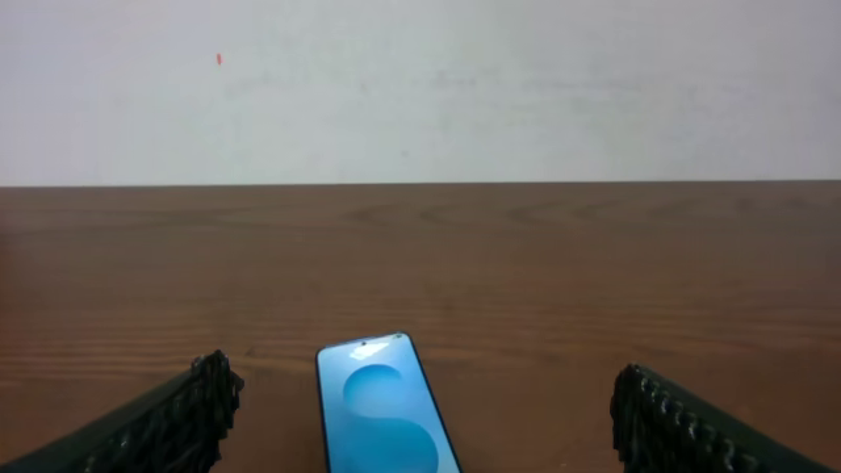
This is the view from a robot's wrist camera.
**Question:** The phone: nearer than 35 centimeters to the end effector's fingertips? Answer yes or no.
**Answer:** Yes

